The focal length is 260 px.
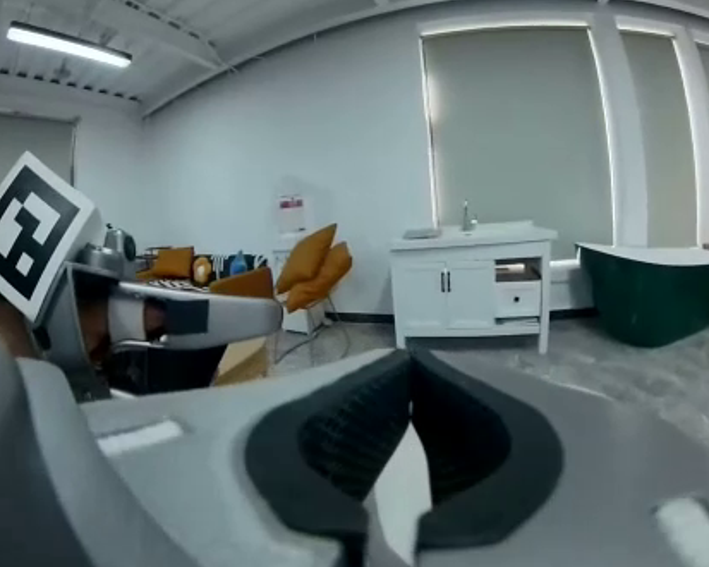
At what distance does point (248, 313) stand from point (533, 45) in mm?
2467

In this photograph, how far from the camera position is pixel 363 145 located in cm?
187.0

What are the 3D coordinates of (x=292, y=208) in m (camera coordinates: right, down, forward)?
(-0.512, -0.585, 2.068)

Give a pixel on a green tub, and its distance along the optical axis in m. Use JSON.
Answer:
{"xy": [651, 274], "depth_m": 0.804}

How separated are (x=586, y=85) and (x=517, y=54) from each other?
59.9 centimetres

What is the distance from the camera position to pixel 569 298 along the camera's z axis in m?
1.505

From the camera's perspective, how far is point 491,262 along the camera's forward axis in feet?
4.252

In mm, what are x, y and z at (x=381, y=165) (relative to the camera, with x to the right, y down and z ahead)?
(189, -895, 1854)

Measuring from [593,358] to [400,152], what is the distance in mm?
1897

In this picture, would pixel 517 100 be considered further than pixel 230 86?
No

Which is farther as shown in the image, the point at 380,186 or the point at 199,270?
the point at 199,270

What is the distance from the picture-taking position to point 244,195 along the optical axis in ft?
8.195

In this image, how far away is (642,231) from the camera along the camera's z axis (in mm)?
1139

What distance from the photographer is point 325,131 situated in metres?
1.970

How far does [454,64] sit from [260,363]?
2.339 m

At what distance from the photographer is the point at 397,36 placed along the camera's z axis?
1.500 m

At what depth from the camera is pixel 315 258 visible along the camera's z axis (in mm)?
1656

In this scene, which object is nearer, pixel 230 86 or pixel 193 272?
pixel 230 86
